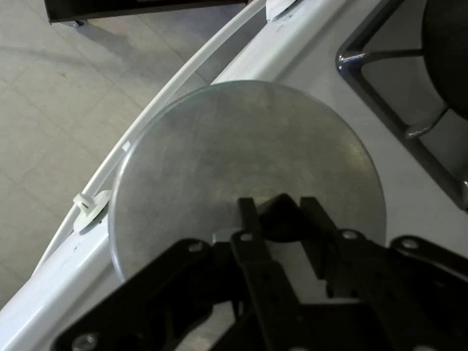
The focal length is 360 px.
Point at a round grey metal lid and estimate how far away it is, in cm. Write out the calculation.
Position in the image: (246, 140)
Opposite edges: (113, 189), (367, 154)
Apparent size = sqrt((367 - 113)**2 + (189 - 154)**2) = 256 px
True size ~ 13.2 cm
Distance from the camera = focal length * true size / apparent size = 360 * 13.2 / 256 = 18.6 cm
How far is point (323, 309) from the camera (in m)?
0.093
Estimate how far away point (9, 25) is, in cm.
111.2
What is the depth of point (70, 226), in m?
0.444
